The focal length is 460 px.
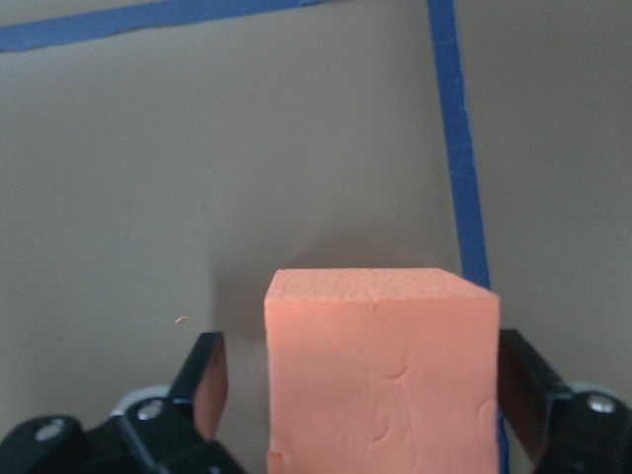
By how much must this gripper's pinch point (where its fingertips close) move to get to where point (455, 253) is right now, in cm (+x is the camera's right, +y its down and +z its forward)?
(3.7, -3.2, 1.2)

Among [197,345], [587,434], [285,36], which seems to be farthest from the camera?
[285,36]

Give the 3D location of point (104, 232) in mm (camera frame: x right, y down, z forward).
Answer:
(-80, -1, 168)

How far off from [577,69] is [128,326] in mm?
191

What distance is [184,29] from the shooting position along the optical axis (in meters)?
0.166

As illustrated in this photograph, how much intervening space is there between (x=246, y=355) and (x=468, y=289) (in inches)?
3.47

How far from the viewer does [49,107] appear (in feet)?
0.544

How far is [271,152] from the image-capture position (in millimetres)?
168

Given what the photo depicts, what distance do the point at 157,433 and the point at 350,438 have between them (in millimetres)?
44

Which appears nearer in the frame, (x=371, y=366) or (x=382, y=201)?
(x=371, y=366)

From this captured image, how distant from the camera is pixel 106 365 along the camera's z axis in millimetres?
170

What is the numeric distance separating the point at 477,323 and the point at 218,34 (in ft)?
0.433

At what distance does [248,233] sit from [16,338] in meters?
0.094

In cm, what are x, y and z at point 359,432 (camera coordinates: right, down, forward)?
(0.9, 4.7, 11.1)

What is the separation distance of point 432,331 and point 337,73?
0.336ft

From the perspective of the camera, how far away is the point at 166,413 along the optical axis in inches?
4.01

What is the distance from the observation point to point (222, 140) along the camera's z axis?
16.8cm

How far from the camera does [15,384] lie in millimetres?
170

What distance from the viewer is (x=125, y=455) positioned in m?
0.091

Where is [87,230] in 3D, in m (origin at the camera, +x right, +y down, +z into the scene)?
(-0.086, -0.002, 0.168)

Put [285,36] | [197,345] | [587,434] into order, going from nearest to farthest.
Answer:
1. [587,434]
2. [197,345]
3. [285,36]

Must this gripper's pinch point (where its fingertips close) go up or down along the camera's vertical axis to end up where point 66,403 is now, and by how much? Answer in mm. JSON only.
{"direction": "down", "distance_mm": 24}

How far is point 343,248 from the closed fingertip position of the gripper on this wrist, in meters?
0.036

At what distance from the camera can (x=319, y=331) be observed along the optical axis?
110mm

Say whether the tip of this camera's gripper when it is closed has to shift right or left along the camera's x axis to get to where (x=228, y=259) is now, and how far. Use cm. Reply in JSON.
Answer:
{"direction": "left", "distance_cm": 4.6}

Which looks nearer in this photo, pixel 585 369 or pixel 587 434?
pixel 587 434

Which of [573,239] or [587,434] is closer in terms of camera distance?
[587,434]
